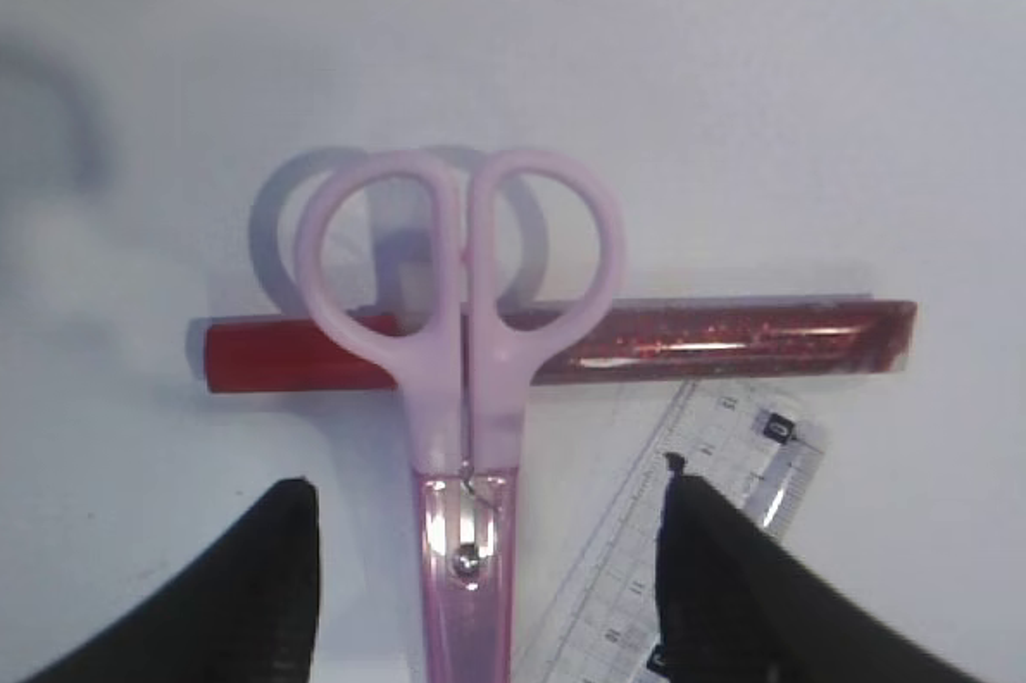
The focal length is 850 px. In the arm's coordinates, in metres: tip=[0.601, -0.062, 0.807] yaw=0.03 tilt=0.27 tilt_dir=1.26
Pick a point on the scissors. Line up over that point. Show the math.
Scissors: at (464, 464)
Spot straight below the gripper: (476, 483)
Gap right in the picture ≈ -0.002 m
Gap up in the picture ≈ 0.003 m
Picture right, in the arm's axes = (cos(yaw), sin(yaw)) = (cos(0.03), sin(0.03)) = (1.000, 0.030)
Picture up, in the arm's axes = (-sin(yaw), cos(yaw)) = (-0.030, 1.000)
Move = gap right × picture right + gap up × picture up = -0.002 × (1.000, 0.030) + 0.003 × (-0.030, 1.000) = (-0.002, 0.003) m
New position = tip + move = (0.601, -0.062) + (-0.002, 0.003) = (0.599, -0.059) m
Length of the move = √((-0.002)² + 0.003²) = 0.004 m
Lined up to begin with (within 0.02 m)? 0.004 < 0.02, so yes
